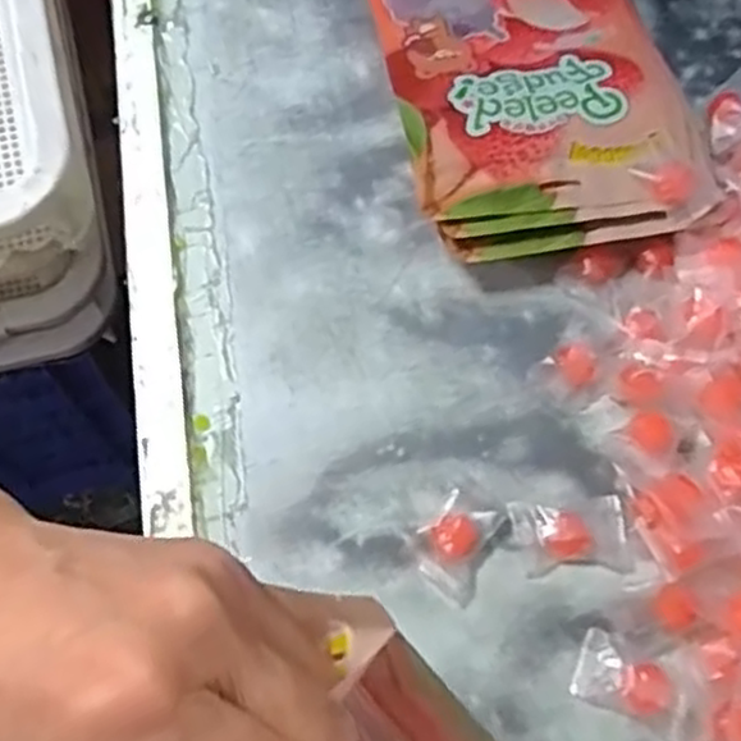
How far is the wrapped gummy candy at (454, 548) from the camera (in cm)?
42.8
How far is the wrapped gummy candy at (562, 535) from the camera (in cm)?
42.9
